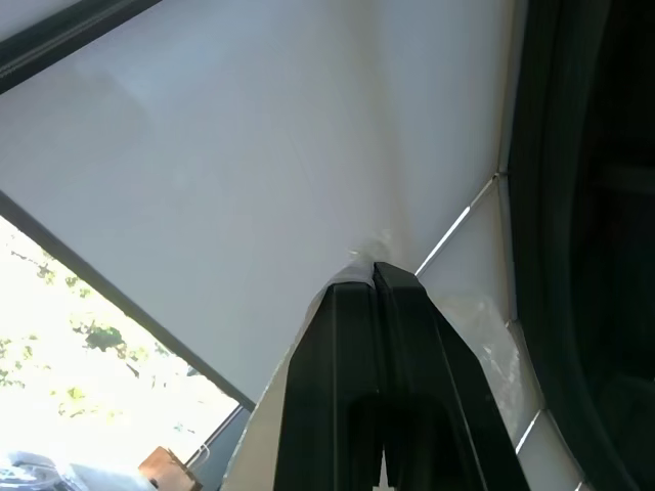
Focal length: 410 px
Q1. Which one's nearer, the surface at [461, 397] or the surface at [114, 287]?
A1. The surface at [461, 397].

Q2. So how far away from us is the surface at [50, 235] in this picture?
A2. 66.7 cm.

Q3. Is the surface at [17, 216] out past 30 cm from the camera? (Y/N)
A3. Y.

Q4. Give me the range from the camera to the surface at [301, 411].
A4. 6.1 cm.

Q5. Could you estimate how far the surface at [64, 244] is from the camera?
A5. 68.2 cm.

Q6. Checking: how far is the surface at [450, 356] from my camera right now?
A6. 6.7 cm.

